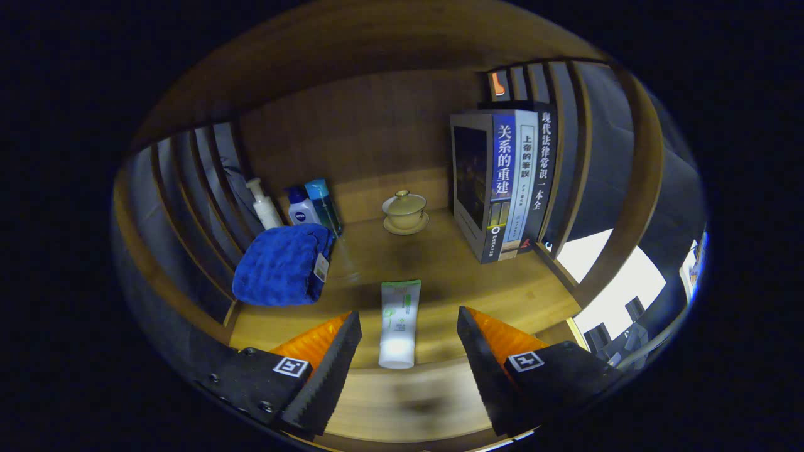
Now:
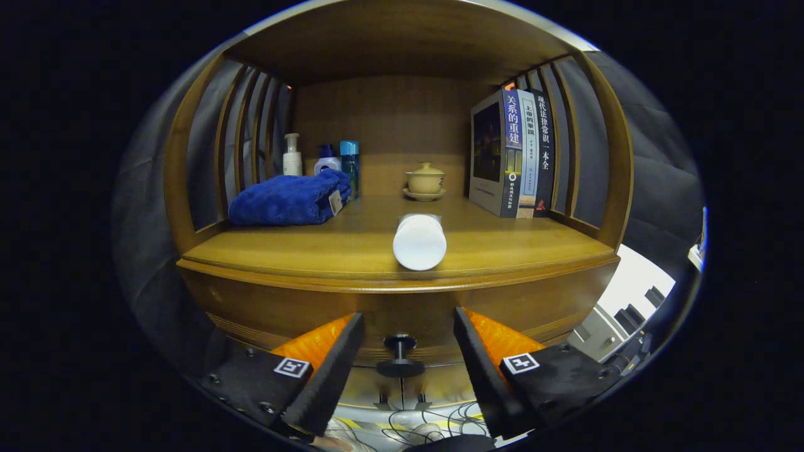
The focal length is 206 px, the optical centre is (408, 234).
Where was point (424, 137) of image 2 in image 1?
[398, 153]
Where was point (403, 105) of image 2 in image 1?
[366, 116]
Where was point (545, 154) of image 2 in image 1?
[539, 193]
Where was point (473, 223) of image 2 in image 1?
[453, 282]
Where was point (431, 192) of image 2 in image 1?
[412, 227]
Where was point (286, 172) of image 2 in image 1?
[265, 223]
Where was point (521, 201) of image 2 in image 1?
[504, 247]
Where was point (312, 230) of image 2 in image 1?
[311, 307]
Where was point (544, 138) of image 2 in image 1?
[541, 174]
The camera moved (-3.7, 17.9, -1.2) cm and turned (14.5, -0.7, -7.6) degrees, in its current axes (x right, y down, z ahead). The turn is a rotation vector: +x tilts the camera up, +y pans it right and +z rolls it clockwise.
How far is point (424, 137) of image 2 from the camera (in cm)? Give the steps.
In image 1: (398, 153)
Lens distortion: too large to triangulate
Estimated depth ≈ 44.4 cm
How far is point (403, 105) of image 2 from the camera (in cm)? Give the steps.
In image 1: (366, 116)
Lens distortion: too large to triangulate
Estimated depth ≈ 40.6 cm
